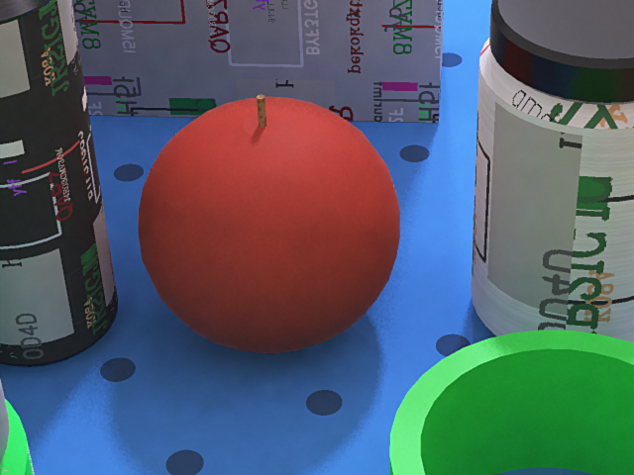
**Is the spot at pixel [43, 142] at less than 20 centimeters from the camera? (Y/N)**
N

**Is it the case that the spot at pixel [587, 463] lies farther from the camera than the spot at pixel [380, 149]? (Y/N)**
N

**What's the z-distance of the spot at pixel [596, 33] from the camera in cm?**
42.5 centimeters

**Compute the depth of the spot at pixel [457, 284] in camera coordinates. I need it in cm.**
52.0 centimeters

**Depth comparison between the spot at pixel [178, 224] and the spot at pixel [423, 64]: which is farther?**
the spot at pixel [423, 64]

